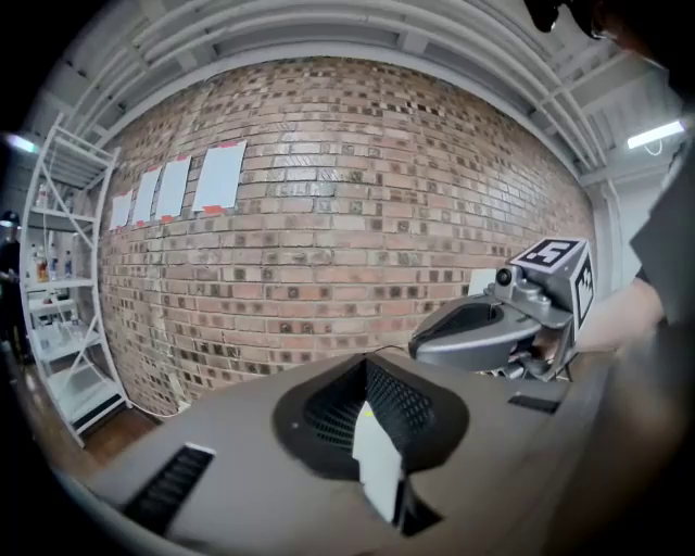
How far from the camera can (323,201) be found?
539 mm

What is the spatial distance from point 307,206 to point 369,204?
21.9 centimetres

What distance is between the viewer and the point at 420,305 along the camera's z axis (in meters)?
0.599

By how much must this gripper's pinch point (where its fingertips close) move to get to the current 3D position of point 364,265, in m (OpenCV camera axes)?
(0.011, -0.080, 0.455)

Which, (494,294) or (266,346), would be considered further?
(266,346)

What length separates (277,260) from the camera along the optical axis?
526 mm

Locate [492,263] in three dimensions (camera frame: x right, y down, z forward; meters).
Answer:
(0.628, -0.046, 0.646)

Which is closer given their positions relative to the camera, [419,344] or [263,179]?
[419,344]

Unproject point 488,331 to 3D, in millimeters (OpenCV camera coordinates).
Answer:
(94, 43, 98)

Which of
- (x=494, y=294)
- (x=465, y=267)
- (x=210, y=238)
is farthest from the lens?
(x=465, y=267)

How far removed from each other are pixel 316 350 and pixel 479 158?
1.175 metres

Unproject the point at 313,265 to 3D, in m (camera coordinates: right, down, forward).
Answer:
(-0.154, -0.026, 0.543)

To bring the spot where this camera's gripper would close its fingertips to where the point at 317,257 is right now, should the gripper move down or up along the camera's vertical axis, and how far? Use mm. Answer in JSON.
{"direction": "up", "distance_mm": 105}

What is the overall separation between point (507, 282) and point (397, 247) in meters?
0.461

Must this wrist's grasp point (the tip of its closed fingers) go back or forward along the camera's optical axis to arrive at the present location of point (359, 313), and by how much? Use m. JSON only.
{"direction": "forward", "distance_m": 0.458}

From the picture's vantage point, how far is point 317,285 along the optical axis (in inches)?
21.50

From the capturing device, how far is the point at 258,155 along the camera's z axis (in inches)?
19.62

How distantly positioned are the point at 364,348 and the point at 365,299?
0.186 meters

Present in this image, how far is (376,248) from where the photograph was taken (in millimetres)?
569

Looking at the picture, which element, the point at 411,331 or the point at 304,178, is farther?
the point at 411,331

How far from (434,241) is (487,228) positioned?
12.42 inches

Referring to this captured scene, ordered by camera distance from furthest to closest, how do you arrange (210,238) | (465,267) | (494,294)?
(465,267)
(210,238)
(494,294)

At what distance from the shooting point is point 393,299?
0.583 meters

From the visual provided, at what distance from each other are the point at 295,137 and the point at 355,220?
42.9 centimetres

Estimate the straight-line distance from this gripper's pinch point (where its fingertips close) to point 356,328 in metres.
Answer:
0.481

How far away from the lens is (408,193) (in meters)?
0.579

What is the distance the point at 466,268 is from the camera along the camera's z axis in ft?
2.047
